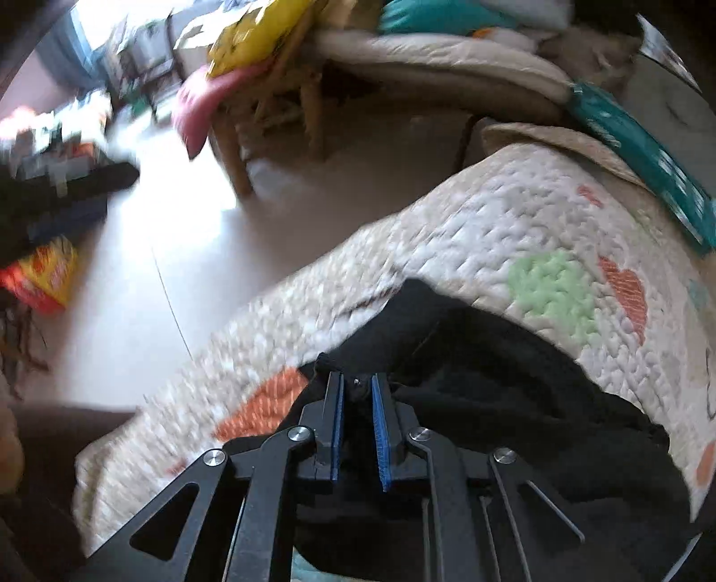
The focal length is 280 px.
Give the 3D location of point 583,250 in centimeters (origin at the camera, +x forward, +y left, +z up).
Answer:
(19.2, -22.1, 5.5)

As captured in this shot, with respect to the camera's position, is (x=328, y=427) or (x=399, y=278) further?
(x=399, y=278)

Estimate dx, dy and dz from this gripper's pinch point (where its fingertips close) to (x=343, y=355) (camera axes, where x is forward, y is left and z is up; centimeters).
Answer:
(2.8, 0.7, 1.0)

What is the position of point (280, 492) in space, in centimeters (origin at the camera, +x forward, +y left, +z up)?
(5.4, 1.8, -4.4)

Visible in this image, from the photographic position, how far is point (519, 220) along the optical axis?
20.9cm

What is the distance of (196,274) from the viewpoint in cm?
61.1

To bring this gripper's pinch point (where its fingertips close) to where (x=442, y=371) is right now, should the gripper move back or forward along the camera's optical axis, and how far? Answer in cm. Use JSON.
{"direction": "forward", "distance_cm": 2.4}

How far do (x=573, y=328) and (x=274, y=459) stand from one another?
0.727 ft

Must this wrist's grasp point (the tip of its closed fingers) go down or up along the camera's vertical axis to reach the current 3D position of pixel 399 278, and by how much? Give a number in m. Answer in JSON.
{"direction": "up", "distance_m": 0.058}

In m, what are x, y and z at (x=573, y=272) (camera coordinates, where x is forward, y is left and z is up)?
(0.184, -0.194, 0.032)

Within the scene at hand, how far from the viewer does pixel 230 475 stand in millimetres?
61

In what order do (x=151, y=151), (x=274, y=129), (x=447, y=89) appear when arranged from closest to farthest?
1. (x=447, y=89)
2. (x=274, y=129)
3. (x=151, y=151)

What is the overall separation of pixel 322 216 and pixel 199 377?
1.818 feet

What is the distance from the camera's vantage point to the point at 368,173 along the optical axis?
0.726 metres

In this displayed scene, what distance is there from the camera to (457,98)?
32.4 centimetres

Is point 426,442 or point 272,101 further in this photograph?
point 272,101

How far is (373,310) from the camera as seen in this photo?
0.187m

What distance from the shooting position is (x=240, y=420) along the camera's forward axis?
159 mm

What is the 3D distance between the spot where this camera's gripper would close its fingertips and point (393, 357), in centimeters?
3.1

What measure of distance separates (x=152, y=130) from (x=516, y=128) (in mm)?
1779

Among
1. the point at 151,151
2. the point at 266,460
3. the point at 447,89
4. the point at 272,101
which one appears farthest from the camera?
the point at 151,151

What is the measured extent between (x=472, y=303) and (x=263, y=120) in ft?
2.213

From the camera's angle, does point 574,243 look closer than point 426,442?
No

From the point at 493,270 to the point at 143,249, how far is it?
0.905 m

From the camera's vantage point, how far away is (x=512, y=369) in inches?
5.79

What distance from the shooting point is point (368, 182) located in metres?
0.711

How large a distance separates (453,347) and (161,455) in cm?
22.7
